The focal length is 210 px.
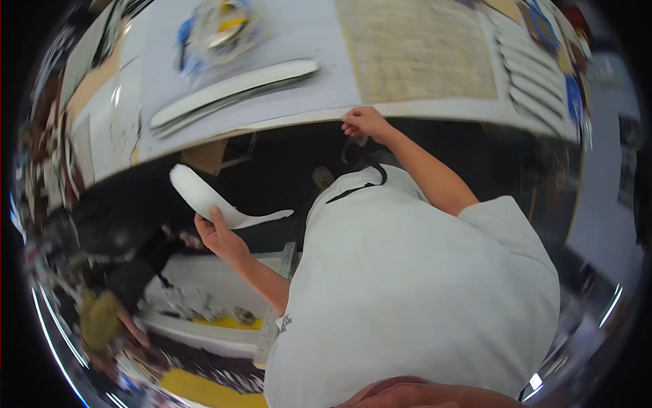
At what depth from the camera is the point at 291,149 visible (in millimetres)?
2359

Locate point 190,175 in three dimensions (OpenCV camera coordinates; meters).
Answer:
(-0.282, -0.044, 0.349)

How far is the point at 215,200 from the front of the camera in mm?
342

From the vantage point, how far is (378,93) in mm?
529

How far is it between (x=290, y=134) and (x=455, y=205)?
2.244m

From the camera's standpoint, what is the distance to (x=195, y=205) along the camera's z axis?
32.6 cm

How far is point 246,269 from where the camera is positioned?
358 millimetres

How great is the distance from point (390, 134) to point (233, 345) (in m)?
0.884

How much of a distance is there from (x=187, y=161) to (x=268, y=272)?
2.555ft

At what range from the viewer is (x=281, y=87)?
0.498 m

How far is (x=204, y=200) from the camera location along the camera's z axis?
13.05 inches

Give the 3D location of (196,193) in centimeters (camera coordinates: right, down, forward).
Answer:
(-24.9, -0.6, 32.9)

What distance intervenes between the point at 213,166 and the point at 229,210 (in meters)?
0.604

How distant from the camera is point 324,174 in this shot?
4.125ft

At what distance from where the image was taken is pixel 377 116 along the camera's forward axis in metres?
0.454

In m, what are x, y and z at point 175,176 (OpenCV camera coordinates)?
(-0.325, -0.043, 0.347)
